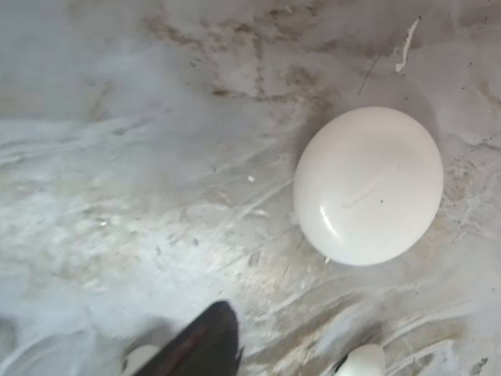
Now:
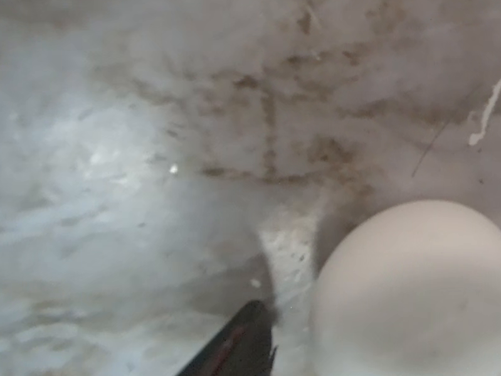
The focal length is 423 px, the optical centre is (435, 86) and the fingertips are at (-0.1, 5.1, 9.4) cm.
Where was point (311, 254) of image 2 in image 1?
[290, 155]
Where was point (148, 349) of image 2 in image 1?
[172, 236]
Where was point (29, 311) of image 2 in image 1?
[86, 204]
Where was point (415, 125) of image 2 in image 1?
[357, 57]
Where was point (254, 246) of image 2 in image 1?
[249, 149]
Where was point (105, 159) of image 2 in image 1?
[146, 84]
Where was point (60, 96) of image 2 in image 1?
[117, 40]
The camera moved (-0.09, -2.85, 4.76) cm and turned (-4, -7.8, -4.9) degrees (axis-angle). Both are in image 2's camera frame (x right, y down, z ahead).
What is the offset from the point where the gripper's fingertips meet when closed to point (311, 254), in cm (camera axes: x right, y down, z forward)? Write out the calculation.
In image 1: (290, 155)
Lens distortion: small
Without the rotation = (290, 155) rotated by (4, 7.8, 4.9) degrees = (349, 113)
Disparity in y = 113 - 254 = -141 px
Pixels from centre = 113 - 86 = 27 px
Depth = (focal length × move down - pixels from centre × move ahead) / disparity = (423 × (-2.85) - 27 × 4.76) / (-141) = (-1205.55 - 128.52) / (-141) = -1334.07 / (-141) = 9.5 cm
Right of the camera ≈ -2.8 cm
Down from the camera ≈ 3.5 cm
Offset = (right, down, depth) - fingertips = (-2.8, 3.5, 9.5) - (-0.1, 5.1, 9.4) = (-2.7, -1.6, 0.1) cm
Between the fingers? maybe
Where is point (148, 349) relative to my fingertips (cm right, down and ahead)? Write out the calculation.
In image 1: (172, 236)
Lens distortion: small
Without the rotation = (172, 236) rotated by (4, 7.8, 4.9) degrees = (241, 176)
Disparity in y = 176 - 349 = -173 px
Pixels from centre = 176 - 86 = 90 px
Depth = (focal length × move down - pixels from centre × move ahead) / disparity = (423 × (-2.85) - 90 × 4.76) / (-173) = (-1205.55 - 428.4) / (-173) = -1633.95 / (-173) = 9.4 cm
Right of the camera ≈ -6.3 cm
Down from the camera ≈ 5.5 cm
Offset = (right, down, depth) - fingertips = (-6.3, 5.5, 9.4) - (-0.1, 5.1, 9.4) = (-6.2, 0.4, 0.0) cm
Between the fingers? no
